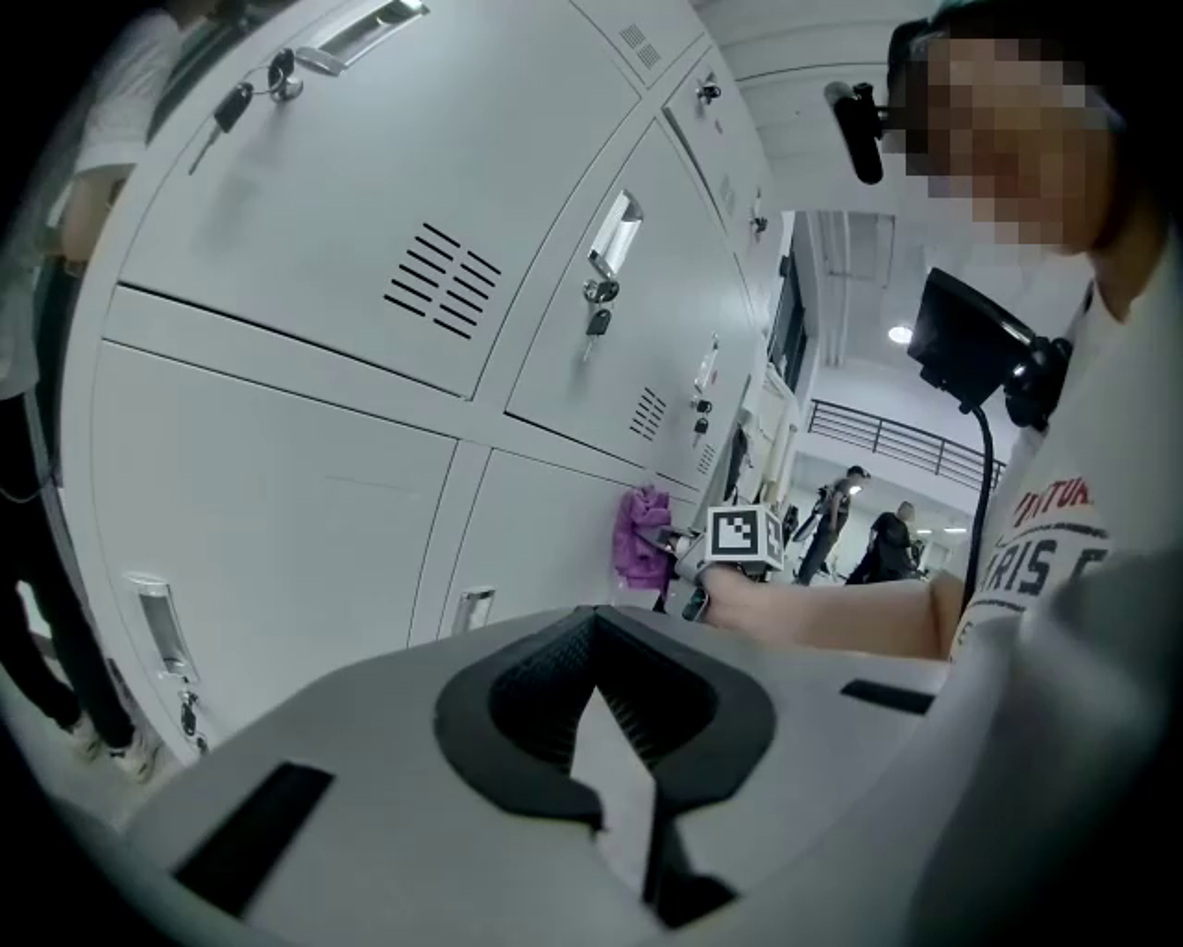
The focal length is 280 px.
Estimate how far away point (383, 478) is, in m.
0.17
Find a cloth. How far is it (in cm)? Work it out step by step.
Position in the image: (642, 566)
Endpoints: (641, 489), (641, 587)
Span in the image = 587 − 489 = 98 px
Real span ≈ 15.0 cm
Distance from the camera = focal length × real span ÷ span in the image = 280 × 15.0 ÷ 98 = 42.9 cm
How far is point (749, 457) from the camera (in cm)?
124.3
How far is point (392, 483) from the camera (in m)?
0.18
